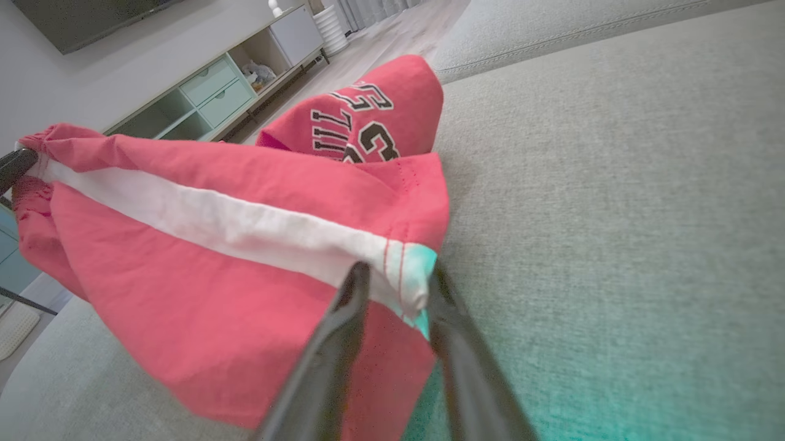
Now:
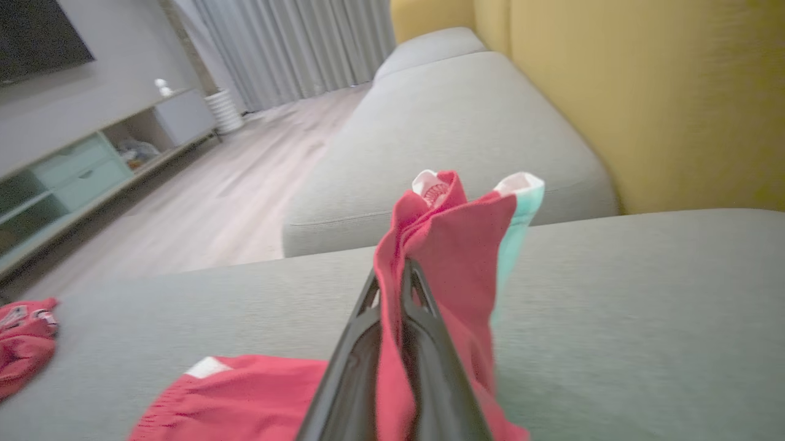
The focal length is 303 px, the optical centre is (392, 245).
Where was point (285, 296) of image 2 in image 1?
[484, 80]
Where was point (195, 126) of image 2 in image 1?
[305, 45]
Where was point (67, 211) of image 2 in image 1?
[209, 128]
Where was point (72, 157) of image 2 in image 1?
[208, 77]
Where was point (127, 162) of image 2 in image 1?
[251, 84]
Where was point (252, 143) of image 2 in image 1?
[358, 58]
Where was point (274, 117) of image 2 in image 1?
[378, 31]
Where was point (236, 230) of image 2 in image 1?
hidden
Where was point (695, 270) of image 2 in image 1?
out of view
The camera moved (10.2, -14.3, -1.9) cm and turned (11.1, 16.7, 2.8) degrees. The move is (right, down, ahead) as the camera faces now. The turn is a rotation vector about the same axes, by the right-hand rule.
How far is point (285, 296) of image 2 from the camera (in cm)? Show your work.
Same point in image 1: (484, 80)
Lens distortion: small
Corrected for the turn = (484, 80) rotated by (-11.1, -16.7, -2.8) degrees = (384, 153)
Shift in y = 153 - 296 = -143 px
Pixels from centre = 153 - 245 = -92 px
Depth = (focal length * move down - pixels from centre * move ahead) / shift = (303 * (-14.3) - (-92) * (-1.9)) / (-143) = (-4332.9 - 174.8) / (-143) = -4507.7 / (-143) = 31.5 cm
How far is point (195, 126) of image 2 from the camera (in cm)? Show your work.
Same point in image 1: (305, 45)
Lens distortion: small
Corrected for the turn = (305, 45) rotated by (-11.1, -16.7, -2.8) degrees = (204, 107)
Shift in y = 107 - 126 = -19 px
Pixels from centre = 107 - 245 = -138 px
Depth = (focal length * move down - pixels from centre * move ahead) / shift = (303 * (-14.3) - (-138) * (-1.9)) / (-19) = (-4332.9 - 262.2) / (-19) = -4595.1 / (-19) = 241.8 cm
